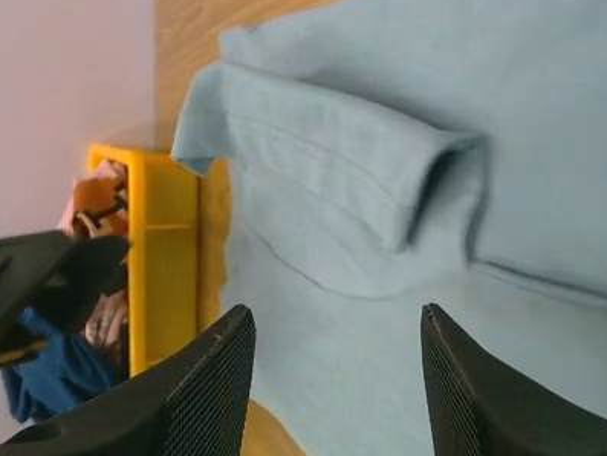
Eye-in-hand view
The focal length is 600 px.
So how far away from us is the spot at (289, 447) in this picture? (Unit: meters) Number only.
0.395
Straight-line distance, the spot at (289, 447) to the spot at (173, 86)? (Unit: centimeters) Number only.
39.1
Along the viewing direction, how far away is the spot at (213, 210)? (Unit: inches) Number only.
20.5
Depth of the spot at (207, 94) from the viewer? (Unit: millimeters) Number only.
323
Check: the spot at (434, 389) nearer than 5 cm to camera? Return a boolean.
False
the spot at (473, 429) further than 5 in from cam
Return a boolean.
False
